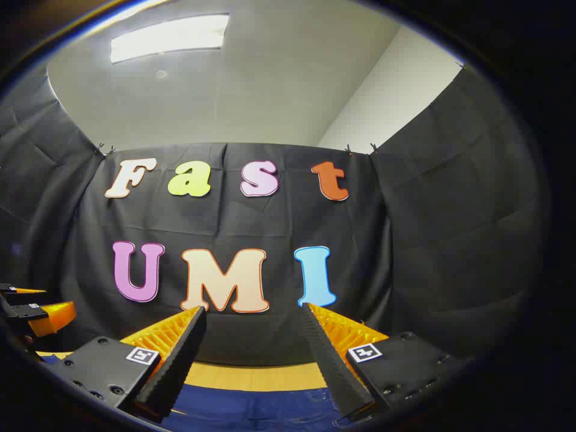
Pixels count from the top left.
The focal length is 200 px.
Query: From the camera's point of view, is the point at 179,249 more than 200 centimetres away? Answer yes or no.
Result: No
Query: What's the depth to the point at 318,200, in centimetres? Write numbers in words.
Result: Eighty-nine centimetres
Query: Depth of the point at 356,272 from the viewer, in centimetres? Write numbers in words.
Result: Seventy-eight centimetres
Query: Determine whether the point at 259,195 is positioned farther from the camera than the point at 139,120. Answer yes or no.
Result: No
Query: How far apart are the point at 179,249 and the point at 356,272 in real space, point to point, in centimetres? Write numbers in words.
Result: Seventy-five centimetres
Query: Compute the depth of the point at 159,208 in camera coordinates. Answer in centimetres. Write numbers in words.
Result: Seventy-one centimetres
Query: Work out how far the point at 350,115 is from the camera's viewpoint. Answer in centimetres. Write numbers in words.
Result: One hundred forty-eight centimetres
